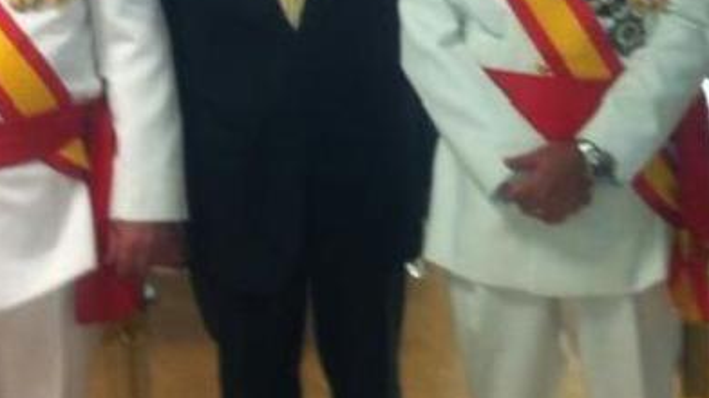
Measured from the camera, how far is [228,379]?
2349mm

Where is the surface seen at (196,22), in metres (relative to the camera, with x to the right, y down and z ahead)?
(-0.23, -0.26, 2.16)

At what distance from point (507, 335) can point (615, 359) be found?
0.16m

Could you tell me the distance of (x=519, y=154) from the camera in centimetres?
201

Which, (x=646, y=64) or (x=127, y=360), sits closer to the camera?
(x=646, y=64)

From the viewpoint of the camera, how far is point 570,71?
2011 millimetres

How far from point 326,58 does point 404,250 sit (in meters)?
0.35

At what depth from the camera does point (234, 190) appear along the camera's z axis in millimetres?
2194

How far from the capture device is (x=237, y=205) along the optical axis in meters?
2.19

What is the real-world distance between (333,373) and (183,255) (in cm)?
33

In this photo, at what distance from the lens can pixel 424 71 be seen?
6.78 feet

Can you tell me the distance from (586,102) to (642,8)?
152 millimetres

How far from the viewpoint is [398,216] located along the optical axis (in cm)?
229

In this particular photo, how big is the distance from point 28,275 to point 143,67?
1.06 feet

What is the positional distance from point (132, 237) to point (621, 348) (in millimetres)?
706

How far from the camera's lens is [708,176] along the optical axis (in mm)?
2114

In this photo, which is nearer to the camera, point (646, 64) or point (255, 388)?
point (646, 64)

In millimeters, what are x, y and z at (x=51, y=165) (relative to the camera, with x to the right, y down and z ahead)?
(-416, -48, 2081)

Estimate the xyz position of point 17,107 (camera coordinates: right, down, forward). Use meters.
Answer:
(-0.45, -0.12, 2.02)

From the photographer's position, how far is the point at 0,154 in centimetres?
203
